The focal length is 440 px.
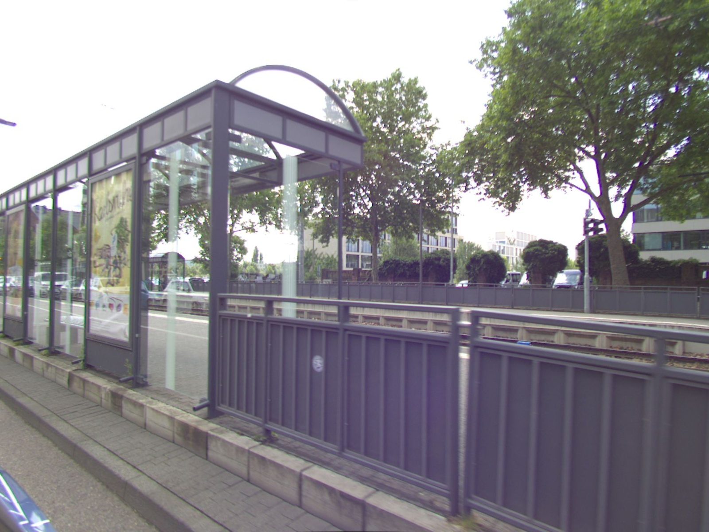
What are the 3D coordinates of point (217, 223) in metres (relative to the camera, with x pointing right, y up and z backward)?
(-1.06, 0.32, -3.42)

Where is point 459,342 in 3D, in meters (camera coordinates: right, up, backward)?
(3.00, -2.11, -12.64)

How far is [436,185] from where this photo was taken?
30.8 meters

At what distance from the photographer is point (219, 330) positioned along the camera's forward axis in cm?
876

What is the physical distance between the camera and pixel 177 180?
386cm

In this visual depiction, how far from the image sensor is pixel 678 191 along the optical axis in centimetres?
2564

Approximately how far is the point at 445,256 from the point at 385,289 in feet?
20.3

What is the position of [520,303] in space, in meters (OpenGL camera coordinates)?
(6.30, -1.37, -16.81)

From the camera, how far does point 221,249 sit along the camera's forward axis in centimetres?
346

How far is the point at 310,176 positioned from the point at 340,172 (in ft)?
1.92

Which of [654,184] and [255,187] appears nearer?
[255,187]

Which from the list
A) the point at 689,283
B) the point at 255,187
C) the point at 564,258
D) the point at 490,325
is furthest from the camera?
the point at 564,258

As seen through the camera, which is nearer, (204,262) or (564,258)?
(204,262)

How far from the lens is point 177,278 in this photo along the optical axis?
3.85 metres

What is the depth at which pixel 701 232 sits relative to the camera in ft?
180

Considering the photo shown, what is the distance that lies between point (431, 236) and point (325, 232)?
8897 millimetres

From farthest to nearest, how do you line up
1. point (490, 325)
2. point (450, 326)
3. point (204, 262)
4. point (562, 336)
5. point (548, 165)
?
point (548, 165) → point (450, 326) → point (490, 325) → point (562, 336) → point (204, 262)

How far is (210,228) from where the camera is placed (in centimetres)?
337

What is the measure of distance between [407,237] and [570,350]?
18652 mm

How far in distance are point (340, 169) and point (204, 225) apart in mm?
2090

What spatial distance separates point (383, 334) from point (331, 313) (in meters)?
3.61

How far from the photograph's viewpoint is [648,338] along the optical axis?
1046 cm

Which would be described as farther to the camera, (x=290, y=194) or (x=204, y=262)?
(x=290, y=194)
